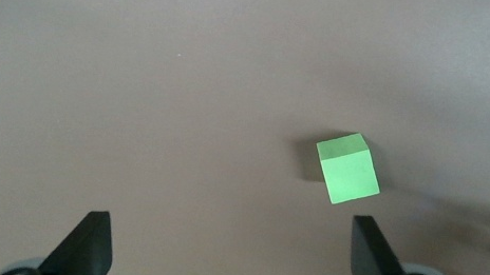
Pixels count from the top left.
Q1. How wide is the green cube @ (346, 164), so I know how far to open the claw? Roughly is fine.
A1. Approx. 61 mm

Q2. Depth reading at the green cube @ (346, 164)? Roughly is fine.
A2. Approx. 496 mm

